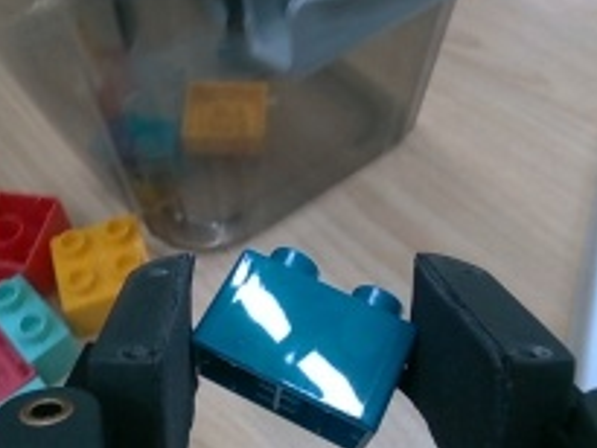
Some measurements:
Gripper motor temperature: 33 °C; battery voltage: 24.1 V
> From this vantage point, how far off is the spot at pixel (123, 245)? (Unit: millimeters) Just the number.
212
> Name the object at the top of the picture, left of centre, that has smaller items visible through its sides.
A clear plastic container
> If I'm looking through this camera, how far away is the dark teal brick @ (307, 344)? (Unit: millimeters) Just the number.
94
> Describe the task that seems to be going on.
The gripper seems to be picking up toy bricks and putting them into a clear container.
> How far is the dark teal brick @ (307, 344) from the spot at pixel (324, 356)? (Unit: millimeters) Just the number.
3
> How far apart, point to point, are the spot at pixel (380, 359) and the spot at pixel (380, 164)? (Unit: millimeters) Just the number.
176
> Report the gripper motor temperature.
The gripper motor temperature is 33 °C.
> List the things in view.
There are black gripper fingers, colourful toy bricks and a clear plastic container on a wooden surface.
